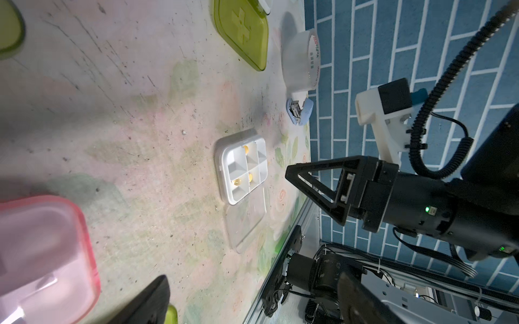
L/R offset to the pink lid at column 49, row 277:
10.3 cm to the left
